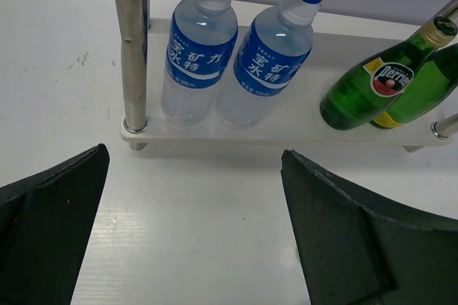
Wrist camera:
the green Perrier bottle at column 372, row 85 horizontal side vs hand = right
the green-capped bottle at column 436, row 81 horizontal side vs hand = right
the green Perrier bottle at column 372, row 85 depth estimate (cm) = 35.2
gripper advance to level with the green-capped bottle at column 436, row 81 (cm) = 18.3
